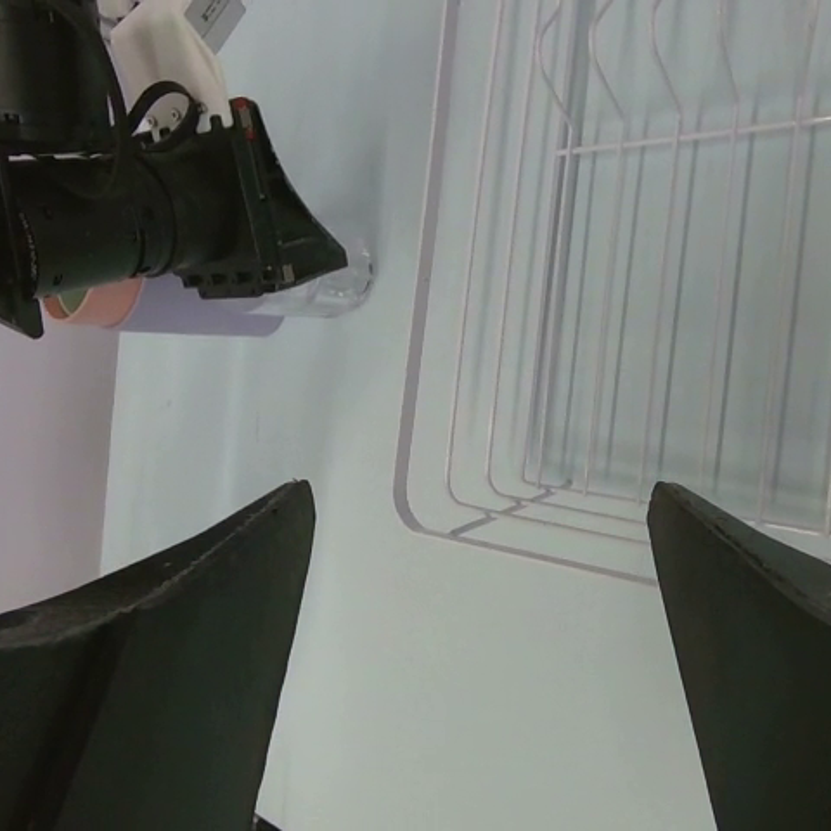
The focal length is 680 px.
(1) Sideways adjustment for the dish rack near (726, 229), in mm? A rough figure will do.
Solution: 127 mm to the right
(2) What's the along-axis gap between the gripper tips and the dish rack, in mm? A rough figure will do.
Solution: 219 mm
